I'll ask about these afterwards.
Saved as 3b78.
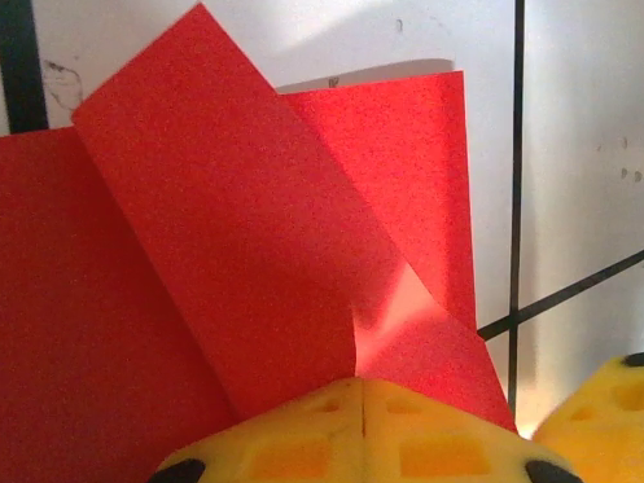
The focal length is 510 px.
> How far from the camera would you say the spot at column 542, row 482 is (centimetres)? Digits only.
6.0
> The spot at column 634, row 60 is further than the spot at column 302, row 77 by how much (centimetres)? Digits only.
7.3
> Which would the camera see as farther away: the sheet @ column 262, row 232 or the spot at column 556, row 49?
spot at column 556, row 49
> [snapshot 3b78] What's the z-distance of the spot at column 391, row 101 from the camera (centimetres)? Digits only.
8.9
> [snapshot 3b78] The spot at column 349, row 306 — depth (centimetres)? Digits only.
8.5
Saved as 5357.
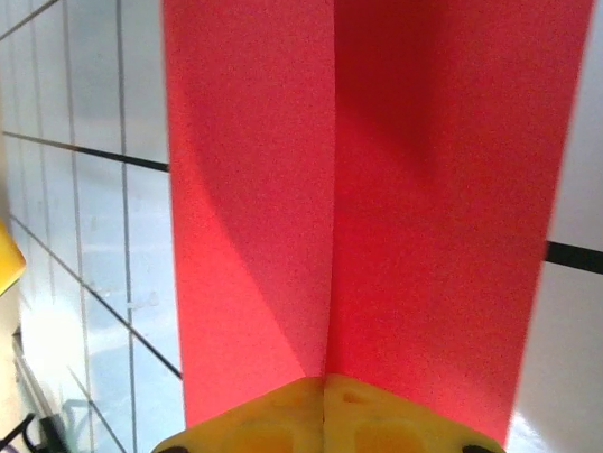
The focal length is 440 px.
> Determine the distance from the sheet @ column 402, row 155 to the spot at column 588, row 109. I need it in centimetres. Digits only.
3.9
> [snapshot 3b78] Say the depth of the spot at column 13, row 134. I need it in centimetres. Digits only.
5.8
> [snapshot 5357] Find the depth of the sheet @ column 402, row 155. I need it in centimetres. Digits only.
10.5
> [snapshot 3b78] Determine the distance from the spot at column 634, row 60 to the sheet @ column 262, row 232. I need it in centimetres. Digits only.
14.4
